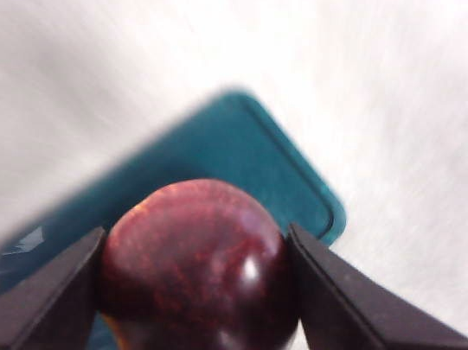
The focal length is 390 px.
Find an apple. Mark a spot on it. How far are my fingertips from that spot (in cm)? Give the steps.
Where the fingertips would meet: at (200, 237), depth ~ 12.3 cm
Apple: at (195, 272), depth ~ 9.5 cm
Forward = object depth - fingertip depth = 9.5 - 12.3 = -2.8 cm
Right of the fingertips ~ -0.1 cm
Down from the fingertips ~ 0.2 cm
Total distance = sqrt(forward**2 + right**2 + down**2) = sqrt((-2.8)**2 + (-0.1)**2 + 0.2**2) = 2.8 cm
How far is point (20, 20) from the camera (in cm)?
35.9
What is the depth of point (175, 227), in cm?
10.1
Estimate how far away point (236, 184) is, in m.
0.349
